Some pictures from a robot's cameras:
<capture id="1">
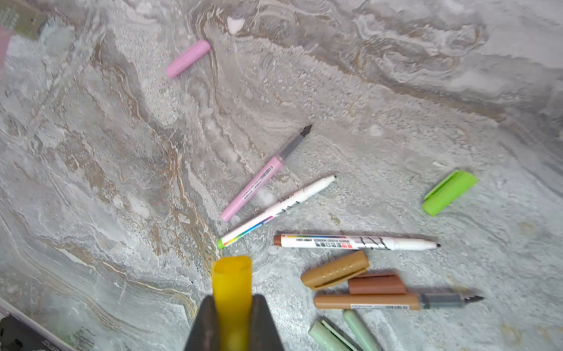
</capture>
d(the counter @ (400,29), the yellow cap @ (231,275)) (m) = 0.264
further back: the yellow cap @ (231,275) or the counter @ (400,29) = counter
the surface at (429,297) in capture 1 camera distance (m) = 0.255
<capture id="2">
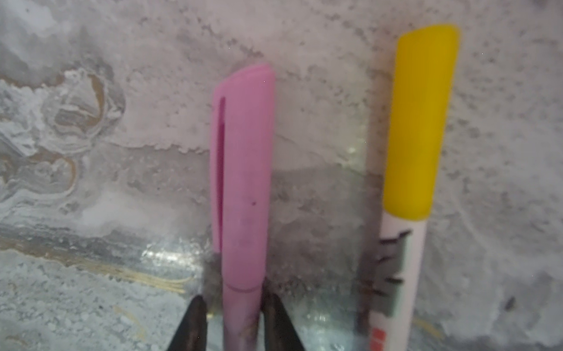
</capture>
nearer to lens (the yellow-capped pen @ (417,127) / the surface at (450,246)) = yellow-capped pen @ (417,127)
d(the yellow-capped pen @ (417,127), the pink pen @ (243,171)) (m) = 0.042
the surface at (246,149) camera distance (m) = 0.074
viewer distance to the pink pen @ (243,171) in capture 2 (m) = 0.076
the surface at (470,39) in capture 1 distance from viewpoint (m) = 0.258
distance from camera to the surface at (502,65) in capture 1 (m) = 0.254
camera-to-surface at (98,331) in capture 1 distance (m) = 0.325
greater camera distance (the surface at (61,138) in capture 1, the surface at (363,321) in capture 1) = surface at (61,138) in capture 1
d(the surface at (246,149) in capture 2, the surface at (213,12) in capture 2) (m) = 0.036
